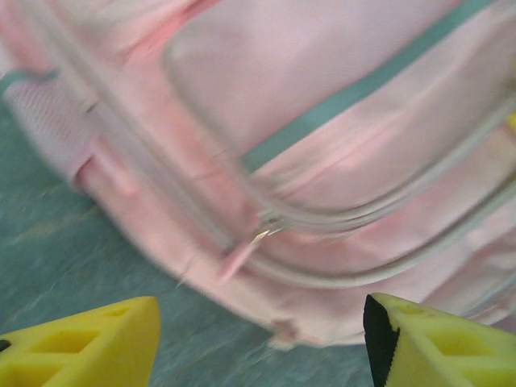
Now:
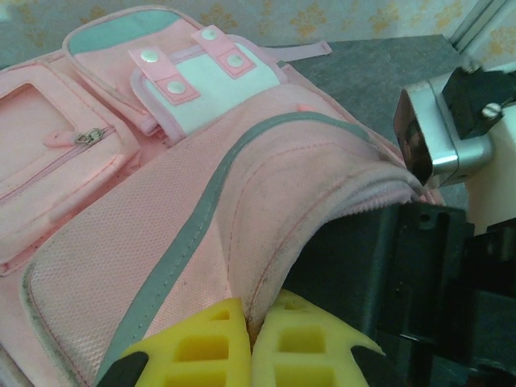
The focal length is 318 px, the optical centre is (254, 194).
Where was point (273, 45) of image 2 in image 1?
out of view
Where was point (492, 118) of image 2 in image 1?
out of view
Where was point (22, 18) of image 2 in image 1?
out of view
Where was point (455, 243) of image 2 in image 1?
out of view
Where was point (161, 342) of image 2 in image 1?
on the gripper
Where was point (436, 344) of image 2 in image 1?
out of view
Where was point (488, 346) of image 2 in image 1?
out of view
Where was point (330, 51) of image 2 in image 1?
out of view
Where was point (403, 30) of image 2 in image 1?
out of view
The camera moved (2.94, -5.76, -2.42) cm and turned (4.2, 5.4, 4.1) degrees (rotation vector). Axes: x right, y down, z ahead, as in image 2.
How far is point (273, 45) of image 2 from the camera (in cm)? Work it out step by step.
Same point in image 1: out of view, so can't triangulate
Depth ≈ 48.7 cm
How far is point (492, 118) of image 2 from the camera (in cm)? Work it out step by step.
Same point in image 1: out of view, so can't triangulate
Depth ≈ 11.3 cm
